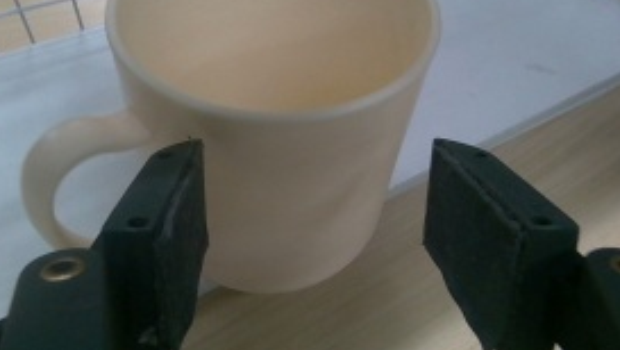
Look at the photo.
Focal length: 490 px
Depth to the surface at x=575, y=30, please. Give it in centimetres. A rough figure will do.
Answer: 28 cm.
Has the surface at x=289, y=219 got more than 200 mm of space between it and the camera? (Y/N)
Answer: N.
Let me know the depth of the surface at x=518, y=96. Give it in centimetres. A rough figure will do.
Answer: 24 cm.
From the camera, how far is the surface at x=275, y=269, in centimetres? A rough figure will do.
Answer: 16 cm.
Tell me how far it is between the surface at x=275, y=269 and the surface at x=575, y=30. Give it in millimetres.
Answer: 228 mm.
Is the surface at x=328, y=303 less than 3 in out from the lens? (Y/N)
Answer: N.
